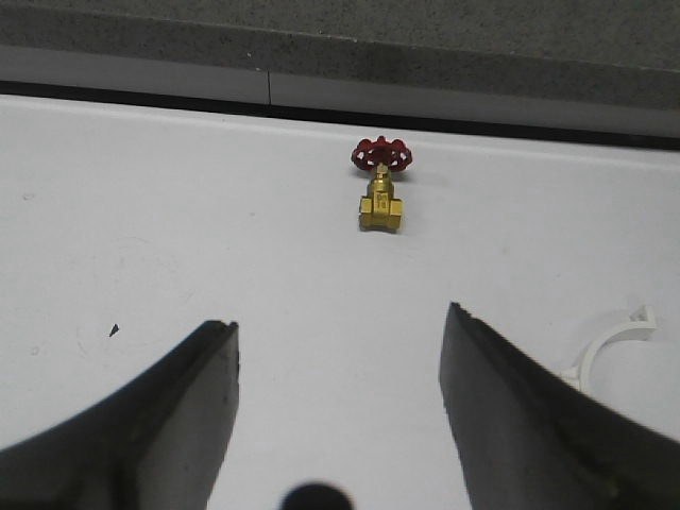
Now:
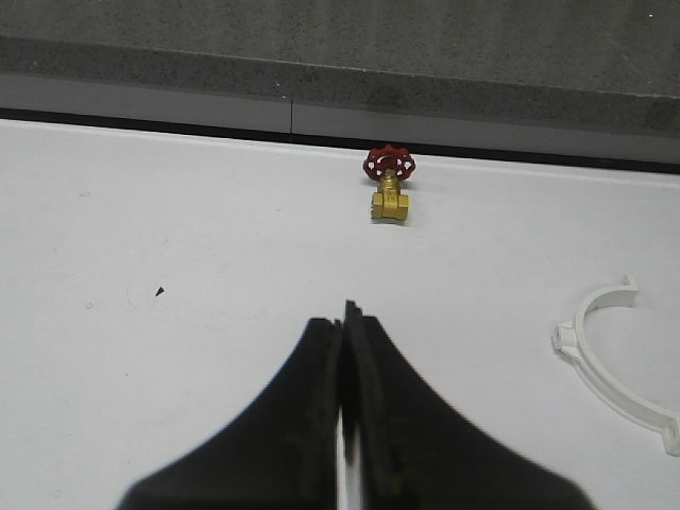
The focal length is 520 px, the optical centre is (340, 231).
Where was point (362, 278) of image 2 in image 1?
[345, 308]
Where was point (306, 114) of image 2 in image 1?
[286, 86]
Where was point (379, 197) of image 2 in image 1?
[368, 203]
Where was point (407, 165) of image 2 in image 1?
[403, 156]
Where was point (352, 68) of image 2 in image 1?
[339, 37]
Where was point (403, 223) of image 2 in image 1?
[394, 231]
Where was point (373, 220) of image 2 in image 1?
[361, 228]
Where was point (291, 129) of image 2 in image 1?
[269, 99]
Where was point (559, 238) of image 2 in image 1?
[573, 248]
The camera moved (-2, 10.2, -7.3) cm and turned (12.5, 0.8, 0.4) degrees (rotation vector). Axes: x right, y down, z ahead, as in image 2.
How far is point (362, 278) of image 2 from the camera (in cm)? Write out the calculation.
Match in image 1: (345, 308)
Lens distortion: small
With the camera's turn undone = (345, 308) rotated by (-12.5, -0.8, -0.4) degrees = (339, 430)
Shift in y = 430 - 278 = 152 px
Pixels from centre = 430 - 231 = 199 px
Depth = (focal length × move down - pixels from centre × move ahead) / shift = (520 × 10.2 - 199 × (-7.3)) / 152 = (5304 - (-1452.7)) / 152 = 6756.7 / 152 = 44.5 cm
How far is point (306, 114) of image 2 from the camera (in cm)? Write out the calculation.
Match in image 1: (286, 86)
Lens distortion: small
With the camera's turn undone = (286, 86) rotated by (-12.5, -0.8, -0.4) degrees = (280, 203)
Shift in y = 203 - 114 = 89 px
Pixels from centre = 203 - 231 = -28 px
Depth = (focal length × move down - pixels from centre × move ahead) / shift = (520 × 10.2 - (-28) × (-7.3)) / 89 = (5304 - 204.4) / 89 = 5099.6 / 89 = 57.3 cm
